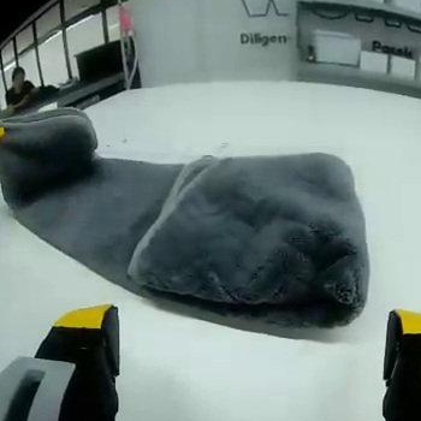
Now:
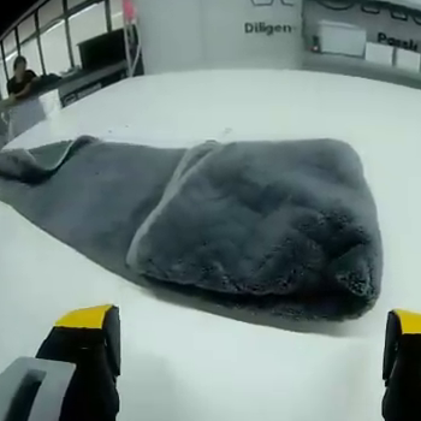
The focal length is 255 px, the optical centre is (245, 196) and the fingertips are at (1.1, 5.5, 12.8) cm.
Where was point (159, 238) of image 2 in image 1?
[159, 251]
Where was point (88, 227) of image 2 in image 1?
[90, 240]
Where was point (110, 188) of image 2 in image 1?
[110, 202]
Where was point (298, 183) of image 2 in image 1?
[290, 198]
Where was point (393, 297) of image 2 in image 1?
[383, 304]
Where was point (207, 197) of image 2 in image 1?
[204, 213]
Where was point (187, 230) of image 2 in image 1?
[184, 243]
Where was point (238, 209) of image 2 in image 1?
[233, 224]
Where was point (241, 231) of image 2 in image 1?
[235, 244]
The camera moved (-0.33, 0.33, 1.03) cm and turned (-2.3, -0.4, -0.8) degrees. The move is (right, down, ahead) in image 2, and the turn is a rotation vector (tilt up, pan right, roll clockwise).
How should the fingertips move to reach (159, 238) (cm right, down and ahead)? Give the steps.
Same point in image 1: (159, 251)
Lens distortion: small
Without the rotation = (159, 251) rotated by (2.3, 0.4, 0.8) degrees = (161, 239)
Disparity in x = 161 - 159 = 2 px, too small to triangulate
Depth ≈ 15.7 cm
Right of the camera ≈ -5.6 cm
Down from the camera ≈ 2.8 cm
From the fingertips = (right, down, depth) - fingertips = (-5.6, 2.8, 15.7) - (1.1, 5.5, 12.8) = (-6.7, -2.7, 2.9) cm
Would closing now pinch that exact spot? no
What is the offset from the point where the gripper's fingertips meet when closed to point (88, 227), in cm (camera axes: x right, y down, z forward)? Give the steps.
Same point in image 1: (90, 240)
Lens distortion: too large to triangulate
Depth ≈ 20.6 cm
Right of the camera ≈ -14.8 cm
Down from the camera ≈ 3.0 cm
From the fingertips = (right, down, depth) - fingertips = (-14.8, 3.0, 20.6) - (1.1, 5.5, 12.8) = (-15.9, -2.5, 7.8) cm
Would closing now pinch that exact spot? no
